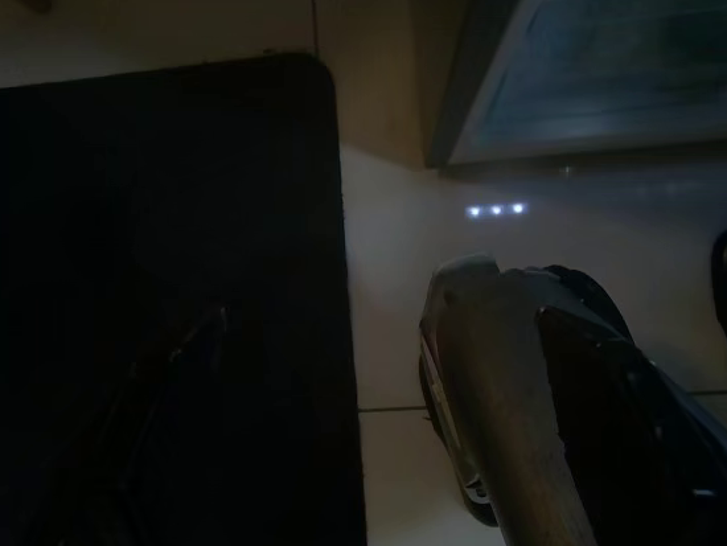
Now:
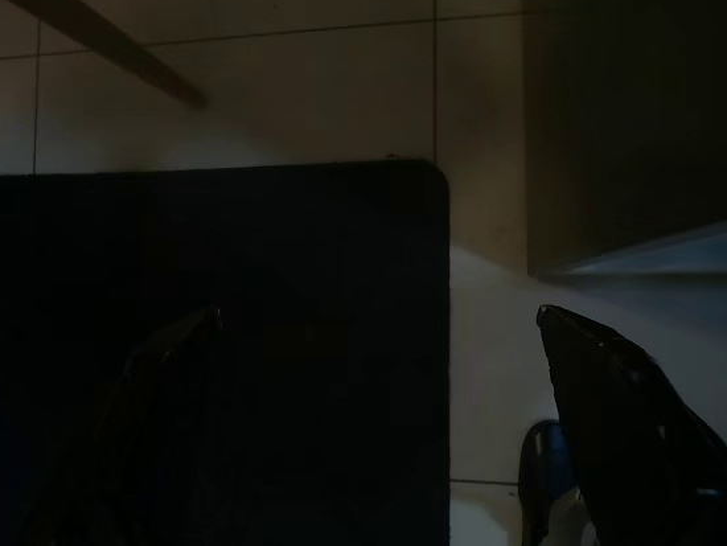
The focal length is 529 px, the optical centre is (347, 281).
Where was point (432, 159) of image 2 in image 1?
[314, 51]
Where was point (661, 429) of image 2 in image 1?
on the gripper
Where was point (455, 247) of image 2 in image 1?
[345, 147]
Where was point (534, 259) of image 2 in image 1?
[429, 148]
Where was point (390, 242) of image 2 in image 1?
[272, 148]
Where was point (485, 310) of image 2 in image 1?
[383, 215]
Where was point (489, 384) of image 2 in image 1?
[393, 297]
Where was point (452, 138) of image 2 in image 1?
[334, 25]
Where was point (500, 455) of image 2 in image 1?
[410, 376]
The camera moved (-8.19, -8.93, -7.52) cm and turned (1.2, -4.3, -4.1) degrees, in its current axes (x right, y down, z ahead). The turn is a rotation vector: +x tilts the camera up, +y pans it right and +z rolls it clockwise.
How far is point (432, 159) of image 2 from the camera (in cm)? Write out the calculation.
Same point in image 1: (314, 51)
Lens distortion: small
Without the rotation = (314, 51) rotated by (-1.2, 4.3, 4.1) degrees = (370, 64)
Shift in y = 64 − 159 = -95 px
Pixels from centre = 64 − 281 = -217 px
Depth = (focal length × move down − pixels from centre × move ahead) ÷ shift = (529 × (-8.93) − (-217) × (-7.52)) ÷ (-95) = (-4723.97 − 1631.84) ÷ (-95) = -6355.81 ÷ (-95) = 66.9 cm
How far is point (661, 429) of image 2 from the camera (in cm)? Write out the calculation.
Same point in image 1: it moves with the camera, so can't triangulate
Depth by eye ≈ 7.0 cm
